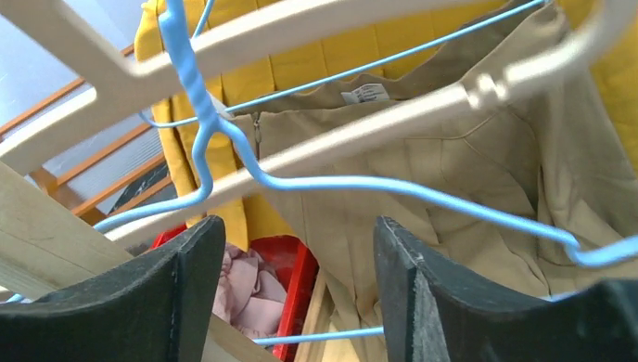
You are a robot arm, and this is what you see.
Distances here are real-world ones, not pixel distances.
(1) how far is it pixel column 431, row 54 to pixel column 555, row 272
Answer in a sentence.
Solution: The distance from pixel column 431, row 54 to pixel column 555, row 272 is 12.1 in.
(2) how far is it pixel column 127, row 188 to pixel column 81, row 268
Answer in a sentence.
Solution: The distance from pixel column 127, row 188 to pixel column 81, row 268 is 32.7 in.
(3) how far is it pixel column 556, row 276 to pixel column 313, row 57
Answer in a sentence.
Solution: The distance from pixel column 556, row 276 to pixel column 313, row 57 is 14.6 in.
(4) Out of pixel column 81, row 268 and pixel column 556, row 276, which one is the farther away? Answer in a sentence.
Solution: Comparing how far pixel column 81, row 268 and pixel column 556, row 276 are from the camera, the farther is pixel column 556, row 276.
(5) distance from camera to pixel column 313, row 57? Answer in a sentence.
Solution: The distance from the camera to pixel column 313, row 57 is 13.7 in.
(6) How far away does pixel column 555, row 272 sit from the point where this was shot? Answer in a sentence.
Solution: Seen from the camera, pixel column 555, row 272 lies at a depth of 18.3 in.
